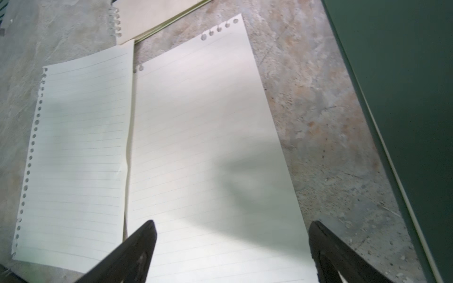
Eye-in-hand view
Q: When the lined off-white page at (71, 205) is dragged toward the photo's centre, which side of it leads, left or right?
A: right
Q: If the lined off-white page and the beige CAMP notebook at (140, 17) traded places, would the lined off-white page end up to the left or right of the beige CAMP notebook?
A: right
Q: If a pan meant to centre the beige CAMP notebook went the wrong way, which edge of the view would the beige CAMP notebook drift toward, left or right?
A: left
Q: Scanning this photo from bottom to top, which of the beige CAMP notebook or the lined off-white page do you reach last?
A: the beige CAMP notebook
